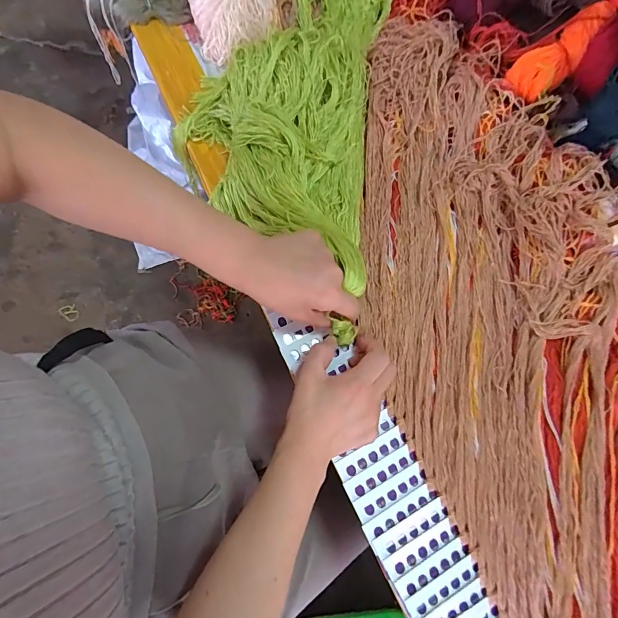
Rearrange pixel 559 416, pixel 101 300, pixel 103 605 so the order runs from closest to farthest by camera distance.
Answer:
pixel 103 605 → pixel 559 416 → pixel 101 300

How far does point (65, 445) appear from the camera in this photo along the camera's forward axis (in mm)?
257

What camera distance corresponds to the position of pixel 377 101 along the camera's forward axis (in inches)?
18.75

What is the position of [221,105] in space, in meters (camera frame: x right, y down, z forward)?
(-0.109, -0.256, 0.482)

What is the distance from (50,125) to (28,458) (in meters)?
0.25

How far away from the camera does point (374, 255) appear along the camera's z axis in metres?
0.44

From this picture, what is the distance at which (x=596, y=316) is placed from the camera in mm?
407

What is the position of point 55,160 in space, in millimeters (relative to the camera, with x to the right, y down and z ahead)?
(-195, -115, 295)

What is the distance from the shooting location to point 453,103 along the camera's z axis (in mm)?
449

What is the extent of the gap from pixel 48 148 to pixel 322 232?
239 millimetres

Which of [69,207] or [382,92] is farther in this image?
[382,92]

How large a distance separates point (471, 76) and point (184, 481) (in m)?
0.54

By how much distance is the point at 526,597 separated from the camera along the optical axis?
1.192 feet

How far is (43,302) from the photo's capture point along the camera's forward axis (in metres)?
1.03

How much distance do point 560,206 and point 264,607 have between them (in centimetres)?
46.5

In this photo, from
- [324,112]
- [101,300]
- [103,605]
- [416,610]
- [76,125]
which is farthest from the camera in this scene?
[101,300]

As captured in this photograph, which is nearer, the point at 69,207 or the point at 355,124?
the point at 69,207

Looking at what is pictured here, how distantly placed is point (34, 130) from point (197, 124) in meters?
0.22

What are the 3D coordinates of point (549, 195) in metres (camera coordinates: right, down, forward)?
(0.254, -0.120, 0.406)

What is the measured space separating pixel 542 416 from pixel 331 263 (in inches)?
10.57

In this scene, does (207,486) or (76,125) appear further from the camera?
(207,486)

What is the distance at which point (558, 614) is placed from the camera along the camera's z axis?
0.36 metres

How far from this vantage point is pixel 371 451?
1.301 ft
